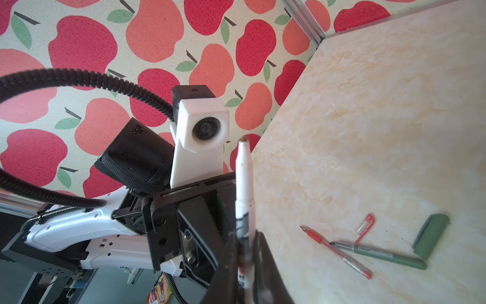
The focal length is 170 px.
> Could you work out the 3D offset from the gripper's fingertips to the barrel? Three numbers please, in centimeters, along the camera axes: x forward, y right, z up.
[-1.3, 0.1, 0.9]
